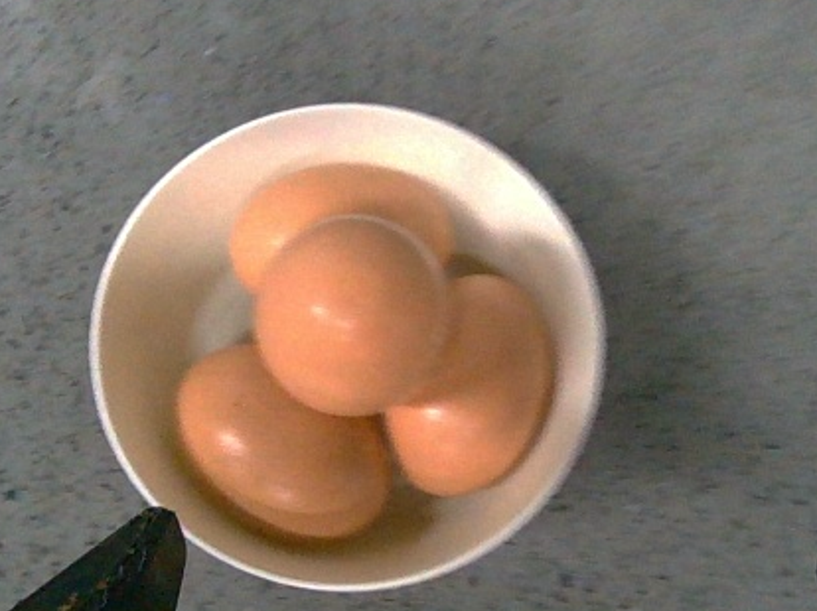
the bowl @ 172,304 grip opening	118 mm.
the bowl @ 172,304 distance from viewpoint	204 mm.
